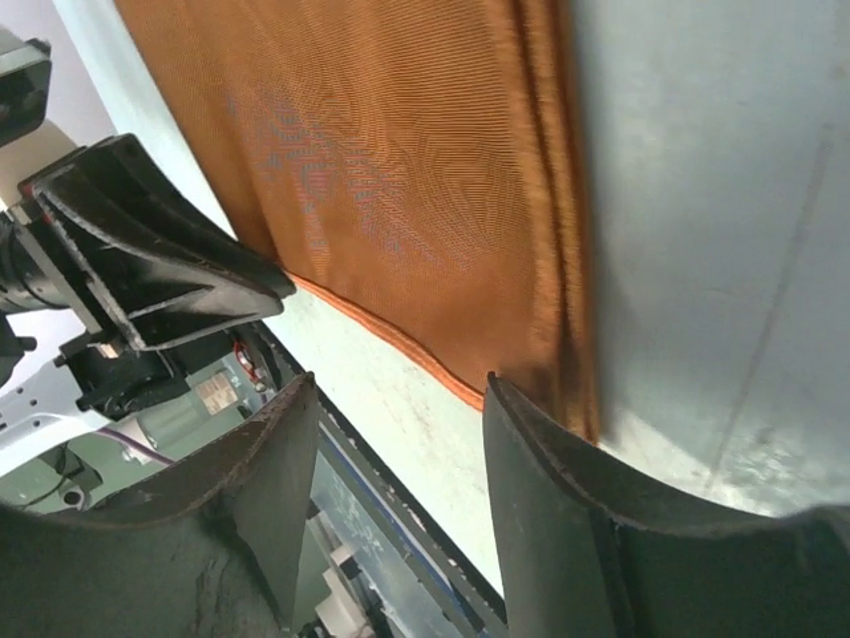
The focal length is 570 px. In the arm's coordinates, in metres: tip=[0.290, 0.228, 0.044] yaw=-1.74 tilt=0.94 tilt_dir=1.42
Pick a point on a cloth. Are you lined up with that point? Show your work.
Cloth: pixel (371, 112)
Where the gripper would land if it went straight down: (485, 331)
Offset right in the picture ≈ -0.053 m
Offset up in the picture ≈ 0.040 m
Picture right, in the arm's axes = (cos(yaw), sin(yaw)) = (cos(-1.74), sin(-1.74)) = (-0.168, -0.986)
Picture up, in the arm's axes = (-sin(yaw), cos(yaw)) = (0.986, -0.168)
Move = offset right * picture right + offset up * picture up = -0.053 * (-0.168, -0.986) + 0.040 * (0.986, -0.168) = (0.048, 0.046) m
Goal = tip + move = (0.290, 0.228) + (0.048, 0.046) = (0.338, 0.274) m
Length of the move = sqrt(0.048^2 + 0.046^2) = 0.066 m
Lined up (within 0.02 m)? 0.066 >= 0.02, so no
